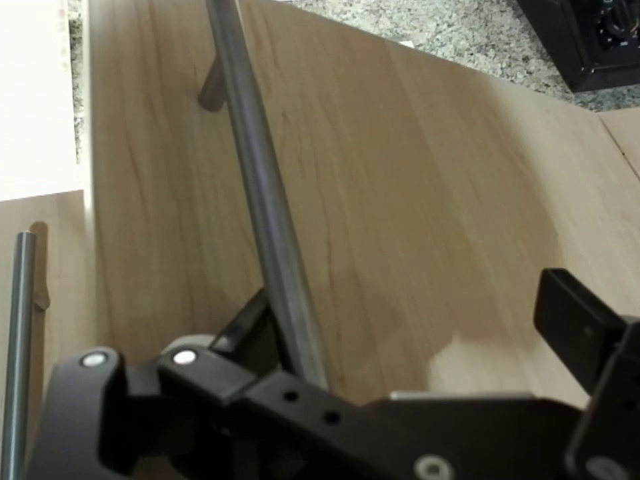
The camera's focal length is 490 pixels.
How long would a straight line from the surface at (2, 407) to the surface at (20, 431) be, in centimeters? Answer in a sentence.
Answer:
The direct distance between the surface at (2, 407) and the surface at (20, 431) works out to 3.4 centimeters.
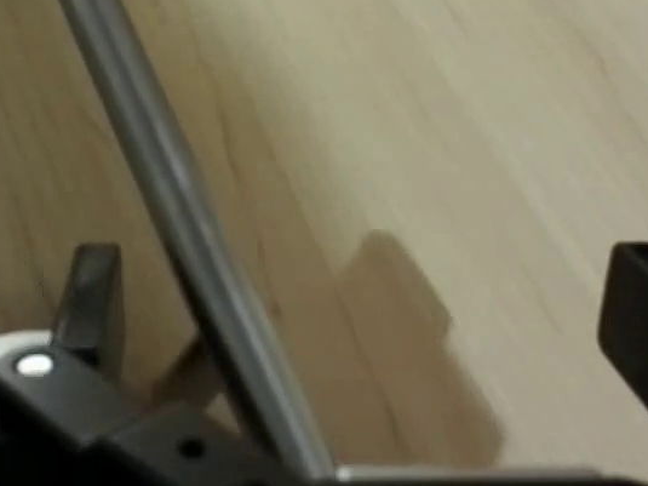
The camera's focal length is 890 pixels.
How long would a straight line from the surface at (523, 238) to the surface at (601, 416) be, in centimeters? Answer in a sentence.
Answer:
The direct distance between the surface at (523, 238) and the surface at (601, 416) works out to 4.9 centimeters.
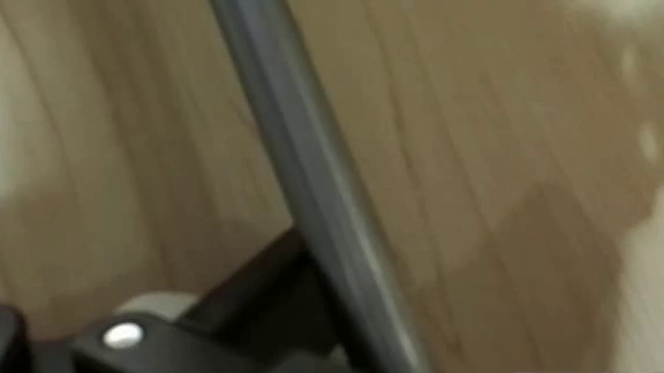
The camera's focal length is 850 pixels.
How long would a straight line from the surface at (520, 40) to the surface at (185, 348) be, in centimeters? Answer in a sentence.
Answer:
The direct distance between the surface at (520, 40) and the surface at (185, 348) works out to 30.0 centimeters.
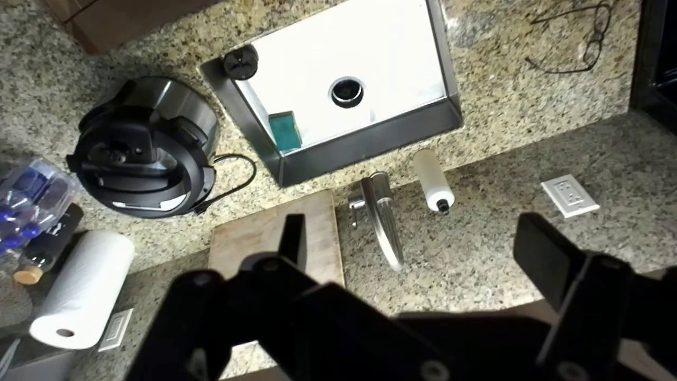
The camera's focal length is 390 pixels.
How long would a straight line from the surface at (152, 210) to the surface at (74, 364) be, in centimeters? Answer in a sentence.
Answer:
The direct distance between the surface at (152, 210) and the surface at (74, 364) works out to 65.8 centimeters.
